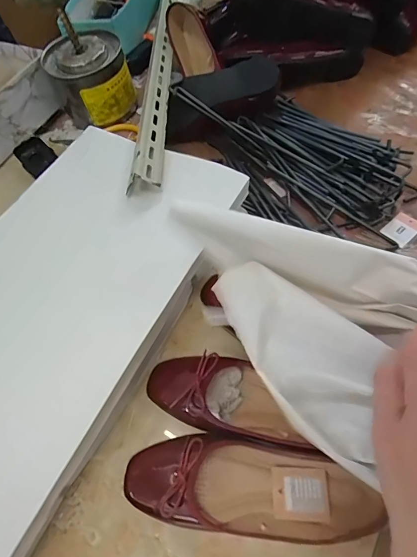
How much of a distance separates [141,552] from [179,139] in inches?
23.64

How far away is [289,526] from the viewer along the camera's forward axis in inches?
13.01

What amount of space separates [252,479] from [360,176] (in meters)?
0.427

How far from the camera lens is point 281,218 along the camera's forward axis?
51.1cm

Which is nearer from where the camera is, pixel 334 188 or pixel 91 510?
pixel 91 510

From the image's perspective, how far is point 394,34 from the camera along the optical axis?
65.7cm

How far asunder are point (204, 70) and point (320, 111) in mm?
226

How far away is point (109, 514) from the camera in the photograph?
1.194 ft

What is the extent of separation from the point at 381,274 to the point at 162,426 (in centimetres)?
28.7

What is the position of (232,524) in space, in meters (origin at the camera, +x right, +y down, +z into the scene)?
(0.023, 0.230, 0.334)

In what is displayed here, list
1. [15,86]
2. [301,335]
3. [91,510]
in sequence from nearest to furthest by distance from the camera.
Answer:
[301,335] → [91,510] → [15,86]

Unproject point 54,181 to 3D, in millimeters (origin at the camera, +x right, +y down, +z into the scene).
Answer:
(-218, -136, 500)

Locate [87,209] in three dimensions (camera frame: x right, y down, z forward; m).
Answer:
(-0.177, -0.100, 0.519)

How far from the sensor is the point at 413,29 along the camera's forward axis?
686 mm

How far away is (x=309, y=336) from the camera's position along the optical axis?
257 mm

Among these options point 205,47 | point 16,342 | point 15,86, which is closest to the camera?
point 16,342

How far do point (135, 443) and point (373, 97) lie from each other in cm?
68.7

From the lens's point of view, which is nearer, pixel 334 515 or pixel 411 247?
pixel 334 515

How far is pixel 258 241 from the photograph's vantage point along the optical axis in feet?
0.891

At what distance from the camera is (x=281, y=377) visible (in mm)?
251

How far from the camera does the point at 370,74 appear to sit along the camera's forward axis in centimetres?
68.1

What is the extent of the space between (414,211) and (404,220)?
0.82 inches

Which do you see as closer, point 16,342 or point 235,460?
point 235,460
